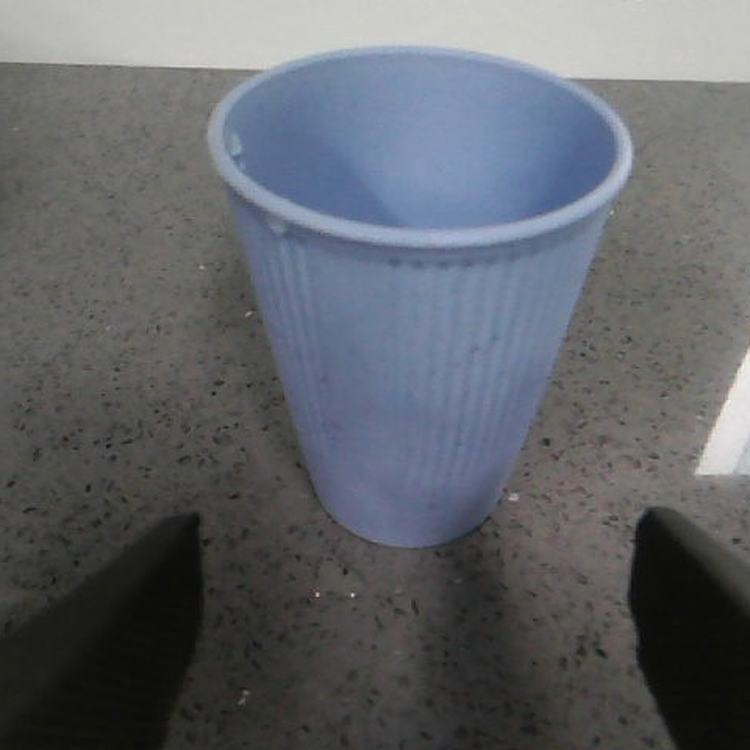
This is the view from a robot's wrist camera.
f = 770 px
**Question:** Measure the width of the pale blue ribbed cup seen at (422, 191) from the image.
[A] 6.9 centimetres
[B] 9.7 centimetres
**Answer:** A

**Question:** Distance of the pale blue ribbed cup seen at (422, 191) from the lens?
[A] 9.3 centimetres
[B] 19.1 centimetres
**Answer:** B

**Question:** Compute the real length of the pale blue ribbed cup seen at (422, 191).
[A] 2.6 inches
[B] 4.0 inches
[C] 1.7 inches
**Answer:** B

